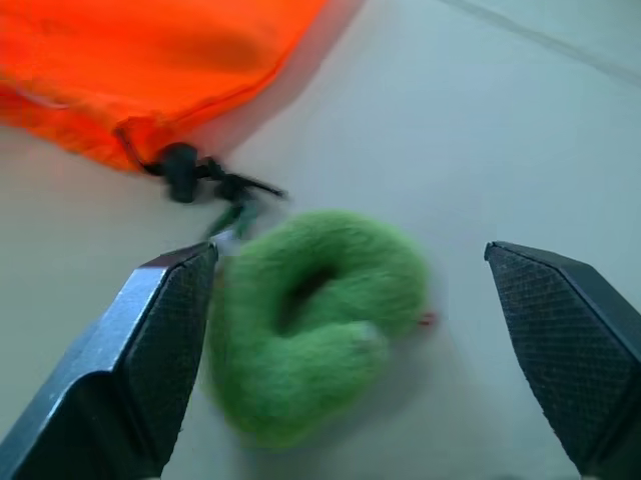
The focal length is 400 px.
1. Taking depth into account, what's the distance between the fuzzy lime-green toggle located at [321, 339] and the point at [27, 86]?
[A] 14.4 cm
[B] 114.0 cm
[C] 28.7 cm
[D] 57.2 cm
A
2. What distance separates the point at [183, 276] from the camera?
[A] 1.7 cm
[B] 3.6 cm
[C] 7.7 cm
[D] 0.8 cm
C
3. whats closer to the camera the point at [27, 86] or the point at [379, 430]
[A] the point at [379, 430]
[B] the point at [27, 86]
A
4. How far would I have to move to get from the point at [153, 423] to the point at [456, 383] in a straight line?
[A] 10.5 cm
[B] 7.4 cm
B
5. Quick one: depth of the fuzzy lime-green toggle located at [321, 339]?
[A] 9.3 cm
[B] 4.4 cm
A
